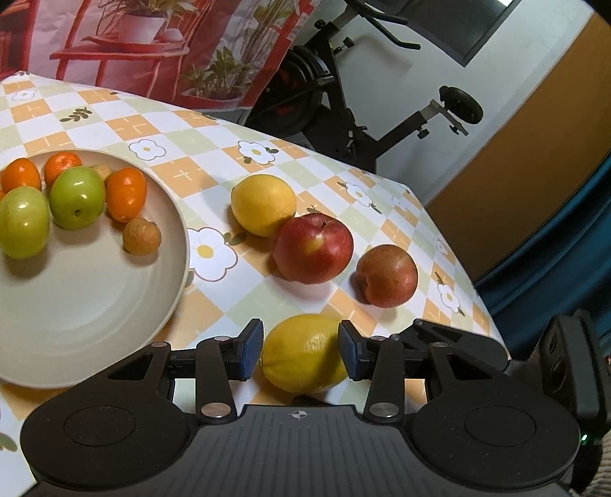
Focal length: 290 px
(1) At what distance from the camera does the red apple at 313,249 appear, in centimetres? Number only.
Solution: 22
(2) Between pixel 97,311 and the table at 202,317, which is nearer the lens?
Solution: pixel 97,311
(3) Do you think the small brown fruit at 141,237 or the dull red fruit at 386,275 is closer to the camera?
Solution: small brown fruit
(4) The table at 202,317 from the small brown fruit at 141,237, distance, in centimetres? Number only.
Solution: 7
(5) In terms of depth, which comes first from the camera: pixel 338,112 or the plate at 96,314?
Solution: plate at 96,314
(6) What's the range from the camera to pixel 455,450, in centimetres? Number only.
Solution: 4
(7) Looking at this photo, is pixel 60,292 or pixel 306,77 farther from where the picture was taken?
Solution: pixel 306,77
